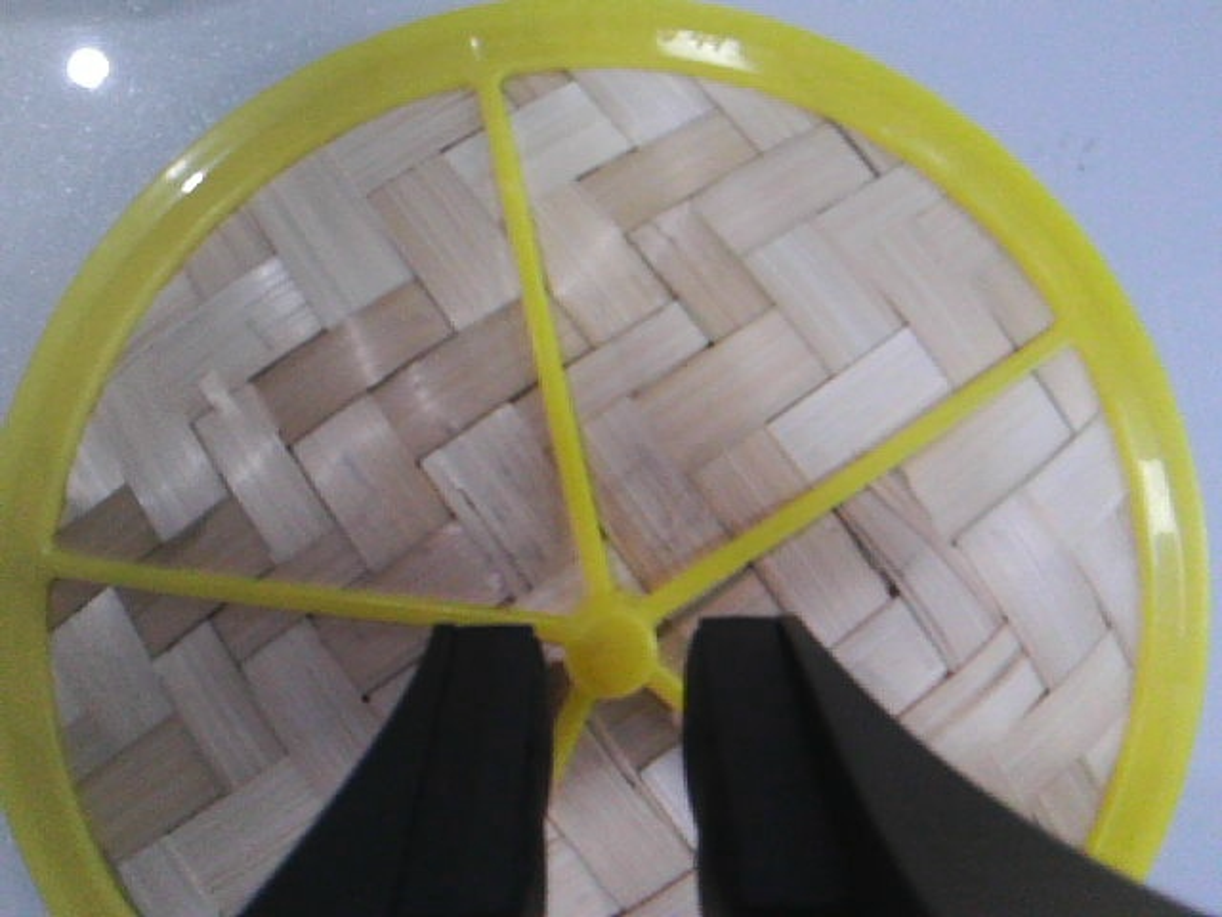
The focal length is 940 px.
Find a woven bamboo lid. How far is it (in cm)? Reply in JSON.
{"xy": [596, 354], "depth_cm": 15.3}
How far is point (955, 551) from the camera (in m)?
0.157
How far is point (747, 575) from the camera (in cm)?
14.9
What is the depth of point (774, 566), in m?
0.149
